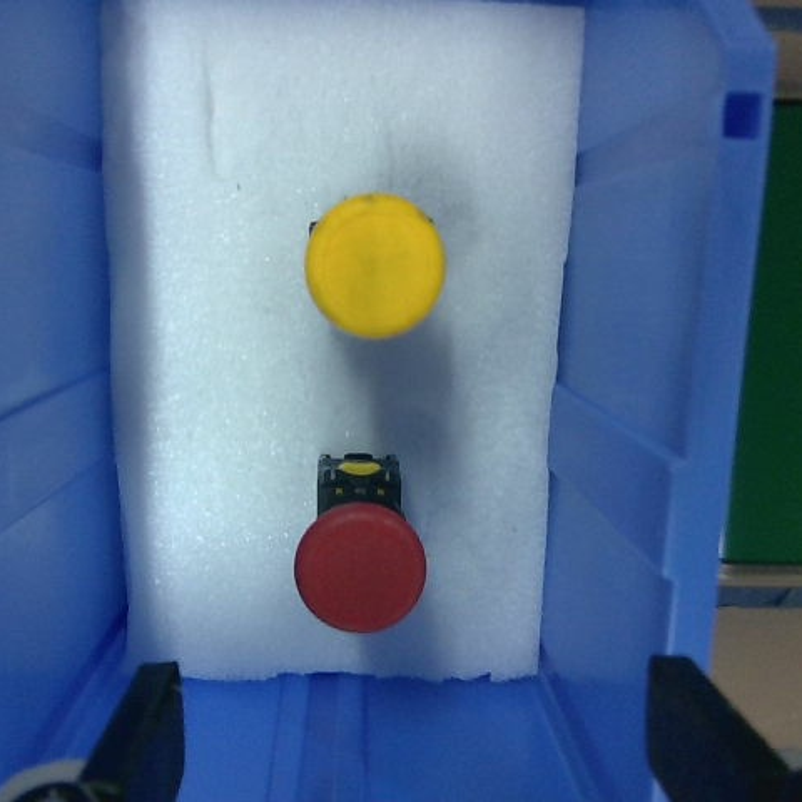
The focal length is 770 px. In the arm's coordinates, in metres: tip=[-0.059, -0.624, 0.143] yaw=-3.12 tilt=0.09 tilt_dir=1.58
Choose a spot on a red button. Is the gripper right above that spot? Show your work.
Red button: at (361, 558)
Going straight down, the gripper lands at: (391, 557)
Error right in the image ~ -0.009 m
Error up in the image ~ -0.001 m
Image right, in the arm's axes = (cos(yaw), sin(yaw)) = (cos(-3.12), sin(-3.12)) = (-1.000, -0.022)
Image up, in the arm's axes = (-sin(yaw), cos(yaw)) = (0.022, -1.000)
Move = error right * image right + error up * image up = -0.009 * (-1.000, -0.022) + (-0.001) * (0.022, -1.000) = (0.009, 0.001) m
Target = tip + move = (-0.059, -0.624) + (0.009, 0.001) = (-0.050, -0.623) m
Distance to move = sqrt(0.009**2 + 0.001**2) = 0.009 m
Lined up (within 0.02 m)? 0.009 < 0.02, so yes
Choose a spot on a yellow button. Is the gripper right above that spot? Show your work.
Yellow button: at (375, 251)
Going straight down, the gripper lands at: (391, 557)
Error right in the image ~ -0.005 m
Error up in the image ~ 0.088 m
Image right, in the arm's axes = (cos(yaw), sin(yaw)) = (cos(-3.12), sin(-3.12)) = (-1.000, -0.022)
Image up, in the arm's axes = (-sin(yaw), cos(yaw)) = (0.022, -1.000)
Move = error right * image right + error up * image up = -0.005 * (-1.000, -0.022) + 0.088 * (0.022, -1.000) = (0.007, -0.088) m
Target = tip + move = (-0.059, -0.624) + (0.007, -0.088) = (-0.052, -0.712) m
Distance to move = sqrt(0.007**2 + (-0.088)**2) = 0.088 m
Lined up (within 0.02 m)? 0.088 >= 0.02, so no
